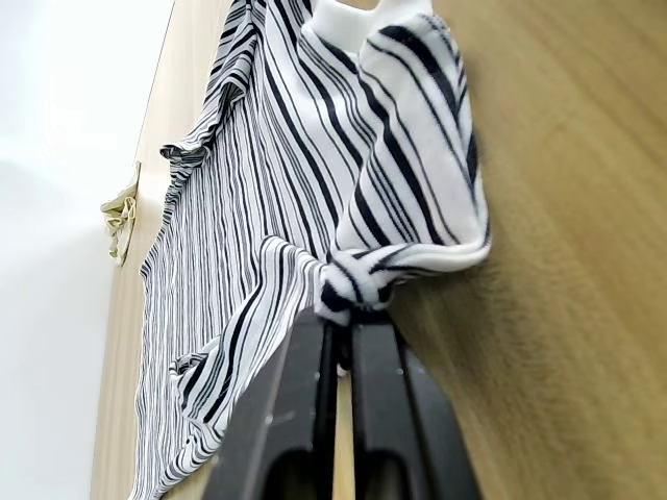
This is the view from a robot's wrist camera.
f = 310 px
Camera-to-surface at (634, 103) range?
72 millimeters

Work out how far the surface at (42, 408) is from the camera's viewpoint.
583 millimeters

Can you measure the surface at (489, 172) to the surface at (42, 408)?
828 millimeters

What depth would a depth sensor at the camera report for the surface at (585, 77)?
81 millimeters

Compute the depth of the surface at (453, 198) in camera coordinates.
89 millimeters

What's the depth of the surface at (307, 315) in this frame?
84 millimeters

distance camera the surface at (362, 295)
80 millimeters

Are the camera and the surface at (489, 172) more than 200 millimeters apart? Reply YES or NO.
NO

